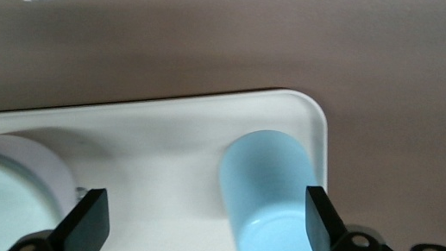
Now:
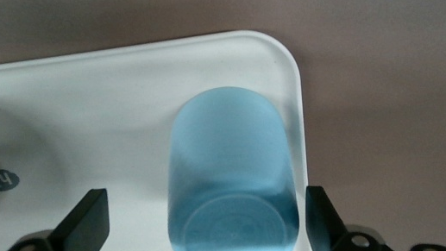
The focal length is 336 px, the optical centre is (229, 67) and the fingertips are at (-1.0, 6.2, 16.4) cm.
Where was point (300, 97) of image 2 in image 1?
[325, 140]
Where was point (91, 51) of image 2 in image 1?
[157, 99]
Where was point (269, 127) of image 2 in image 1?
[299, 162]
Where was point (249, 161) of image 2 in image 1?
[287, 190]
